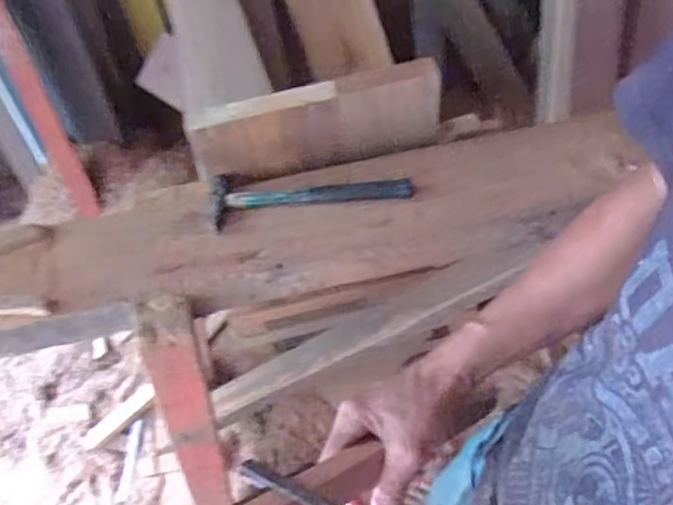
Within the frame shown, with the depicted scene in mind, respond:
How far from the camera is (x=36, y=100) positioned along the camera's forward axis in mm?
1349

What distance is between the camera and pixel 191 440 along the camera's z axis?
0.918 m

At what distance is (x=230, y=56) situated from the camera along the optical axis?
5.553 ft

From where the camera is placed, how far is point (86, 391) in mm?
1356

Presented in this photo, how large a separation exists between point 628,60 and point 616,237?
2.976ft

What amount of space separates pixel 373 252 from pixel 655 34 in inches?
31.73

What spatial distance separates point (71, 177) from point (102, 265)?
2.589ft

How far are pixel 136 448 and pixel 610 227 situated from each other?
1157 millimetres

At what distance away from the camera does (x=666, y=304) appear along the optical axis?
0.255 metres

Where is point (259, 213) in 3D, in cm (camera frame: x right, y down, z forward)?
(-9.7, -4.9, 78.7)

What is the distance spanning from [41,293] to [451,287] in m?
0.553

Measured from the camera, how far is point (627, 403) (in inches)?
11.51

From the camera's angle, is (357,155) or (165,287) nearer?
(165,287)

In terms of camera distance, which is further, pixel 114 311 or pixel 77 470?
pixel 77 470

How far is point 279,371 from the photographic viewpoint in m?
1.068

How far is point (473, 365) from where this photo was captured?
1.566ft

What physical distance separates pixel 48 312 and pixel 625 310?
2.108 ft

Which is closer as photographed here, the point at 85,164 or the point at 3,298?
the point at 3,298

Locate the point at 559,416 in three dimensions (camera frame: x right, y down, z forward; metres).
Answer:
(0.138, 0.102, 0.388)

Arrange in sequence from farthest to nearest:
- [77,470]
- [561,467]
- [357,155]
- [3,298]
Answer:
[77,470] → [357,155] → [3,298] → [561,467]

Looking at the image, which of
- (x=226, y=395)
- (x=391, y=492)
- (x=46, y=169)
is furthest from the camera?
(x=46, y=169)

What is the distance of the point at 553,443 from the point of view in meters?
0.386

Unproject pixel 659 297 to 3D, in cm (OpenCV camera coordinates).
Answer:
(13.4, 1.9, 26.0)
